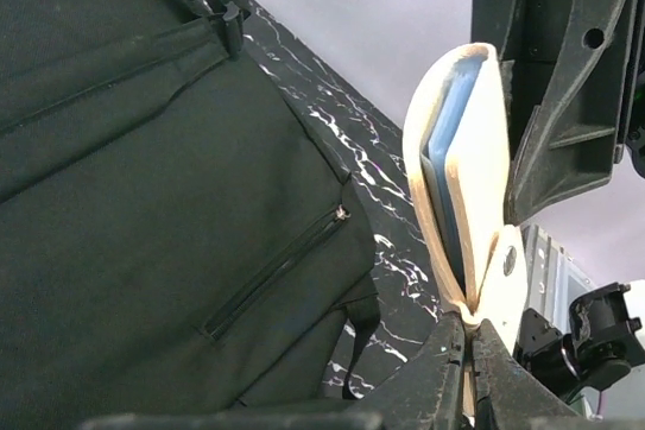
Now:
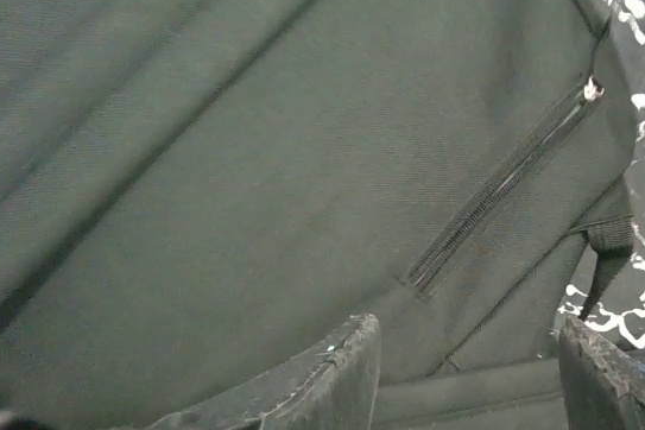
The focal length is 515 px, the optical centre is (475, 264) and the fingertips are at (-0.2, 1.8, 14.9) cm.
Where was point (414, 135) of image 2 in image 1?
[212, 225]
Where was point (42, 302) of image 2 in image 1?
out of view
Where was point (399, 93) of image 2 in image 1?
[200, 196]
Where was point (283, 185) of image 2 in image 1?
[100, 245]
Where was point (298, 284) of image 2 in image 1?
[106, 326]
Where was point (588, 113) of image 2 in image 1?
[340, 228]
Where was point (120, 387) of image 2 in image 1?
out of view
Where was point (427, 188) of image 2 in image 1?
[221, 263]
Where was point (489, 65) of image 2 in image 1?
[267, 189]
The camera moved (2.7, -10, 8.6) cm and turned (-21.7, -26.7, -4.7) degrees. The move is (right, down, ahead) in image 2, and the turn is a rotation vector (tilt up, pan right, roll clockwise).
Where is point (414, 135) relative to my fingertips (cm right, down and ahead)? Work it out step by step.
Same point in image 1: (212, 225)
Lens distortion: small
Corrected for the turn = (212, 225) rotated by (21.7, 26.7, 4.7) degrees = (474, 14)
Disparity in y = 14 - 135 = -121 px
Pixels from centre = 14 - 264 = -250 px
Depth = (focal length * move down - pixels from centre * move ahead) / disparity = (515 * (-10) - (-250) * 8.6) / (-121) = (-5150 - (-2150)) / (-121) = -3000 / (-121) = 24.8 cm
Right of the camera = (x - centre x) * depth / focal length = (414 - 475) * 24.8 / 515 = -2.9 cm
Down from the camera = (y - centre y) * depth / focal length = (135 - 264) * 24.8 / 515 = -6.2 cm
Offset = (right, down, depth) - fingertips = (-2.9, -6.2, 24.8) - (-0.2, 1.8, 14.9) = (-2.7, -8.0, 9.9) cm
Between the fingers? no
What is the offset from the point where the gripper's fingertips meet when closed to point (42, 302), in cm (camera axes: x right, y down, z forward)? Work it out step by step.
Same point in image 1: out of view, so can't triangulate
Depth ≈ 19.0 cm
Right of the camera ≈ -16.2 cm
Down from the camera ≈ 1.4 cm
Offset = (right, down, depth) - fingertips = (-16.2, 1.4, 19.0) - (-0.2, 1.8, 14.9) = (-16.0, -0.4, 4.1) cm
Between the fingers? no
